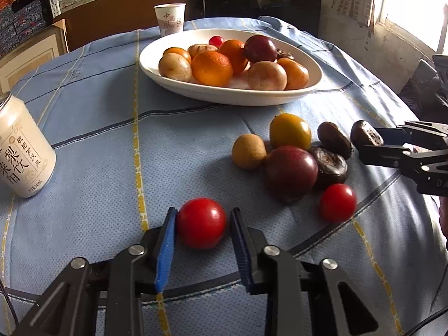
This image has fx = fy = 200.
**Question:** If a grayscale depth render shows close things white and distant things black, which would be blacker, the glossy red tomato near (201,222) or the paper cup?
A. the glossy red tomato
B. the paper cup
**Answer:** B

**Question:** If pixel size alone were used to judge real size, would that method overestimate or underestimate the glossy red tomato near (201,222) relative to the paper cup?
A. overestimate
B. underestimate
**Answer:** A

